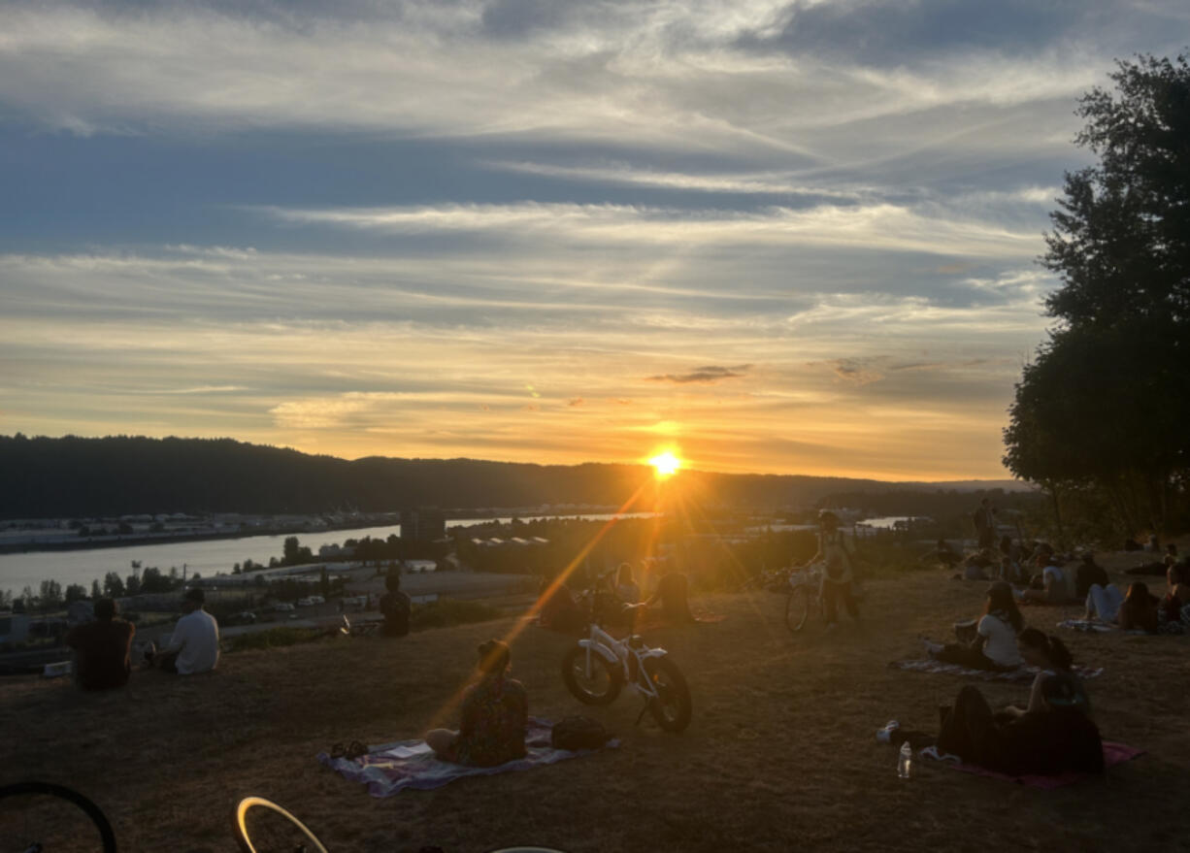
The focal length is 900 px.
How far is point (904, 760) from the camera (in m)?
7.09
